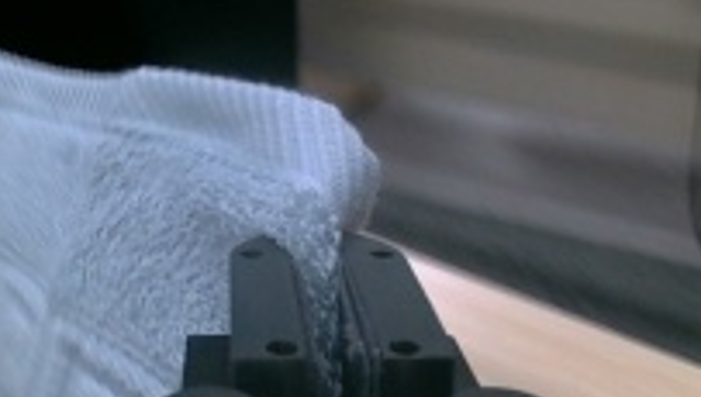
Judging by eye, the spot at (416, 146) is 6.1 ft from the camera.
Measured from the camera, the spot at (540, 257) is 5.4 ft away.
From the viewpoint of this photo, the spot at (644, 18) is 4.6 ft away.
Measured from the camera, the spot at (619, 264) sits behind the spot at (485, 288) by 3.6 ft.
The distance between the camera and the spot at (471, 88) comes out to 5.4 ft.
